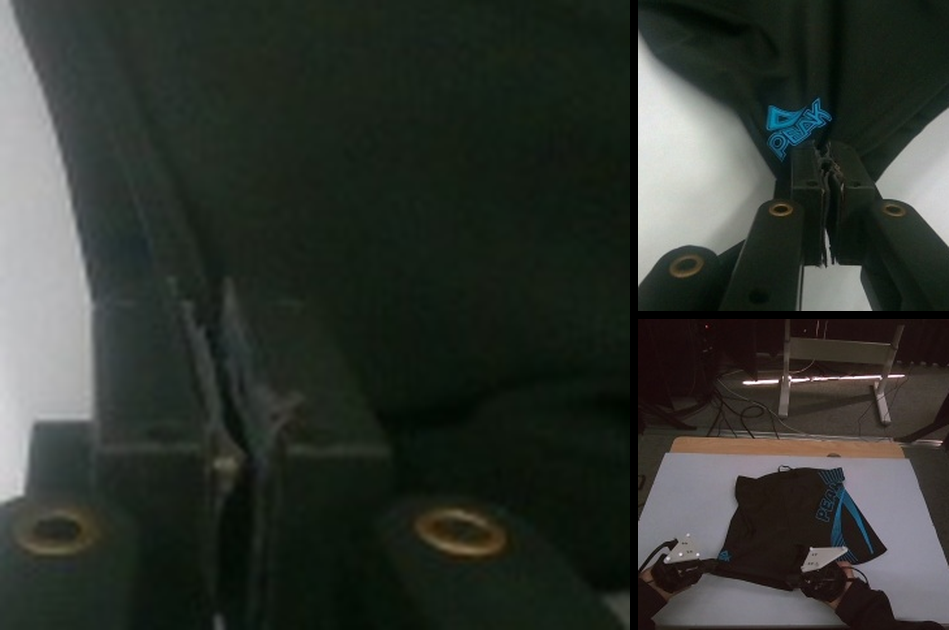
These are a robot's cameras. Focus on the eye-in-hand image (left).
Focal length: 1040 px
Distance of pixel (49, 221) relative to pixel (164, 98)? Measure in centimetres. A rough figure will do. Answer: Around 3 cm.
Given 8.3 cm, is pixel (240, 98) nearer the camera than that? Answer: No.
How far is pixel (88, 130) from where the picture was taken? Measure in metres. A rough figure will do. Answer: Around 0.16 m.
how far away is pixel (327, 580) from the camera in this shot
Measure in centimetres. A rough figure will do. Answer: Around 8 cm.
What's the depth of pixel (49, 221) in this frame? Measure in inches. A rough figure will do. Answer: Around 7 in.
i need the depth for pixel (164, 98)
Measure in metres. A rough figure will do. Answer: Around 0.16 m.
